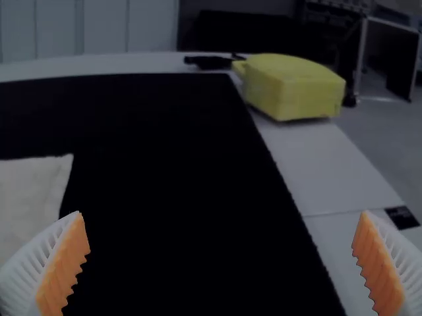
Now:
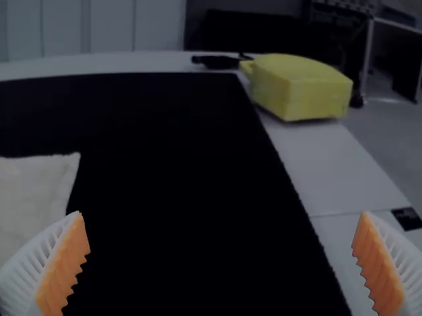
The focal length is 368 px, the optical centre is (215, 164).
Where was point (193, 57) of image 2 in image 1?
[185, 58]
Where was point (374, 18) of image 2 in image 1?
[367, 17]
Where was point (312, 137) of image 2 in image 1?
[305, 137]
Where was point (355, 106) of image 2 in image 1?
[348, 105]
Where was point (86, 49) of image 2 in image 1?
[79, 51]
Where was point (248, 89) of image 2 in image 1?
[240, 89]
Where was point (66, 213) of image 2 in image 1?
[63, 214]
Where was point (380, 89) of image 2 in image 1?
[374, 88]
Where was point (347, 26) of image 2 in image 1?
[341, 26]
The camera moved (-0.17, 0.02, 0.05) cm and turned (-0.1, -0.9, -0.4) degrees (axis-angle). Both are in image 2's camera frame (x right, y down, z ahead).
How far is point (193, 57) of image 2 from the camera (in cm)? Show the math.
Same point in image 1: (185, 58)
Lens distortion: too large to triangulate
Depth ≈ 90.9 cm
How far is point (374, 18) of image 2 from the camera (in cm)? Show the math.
Same point in image 1: (367, 17)
Lens distortion: too large to triangulate
Depth ≈ 271.8 cm
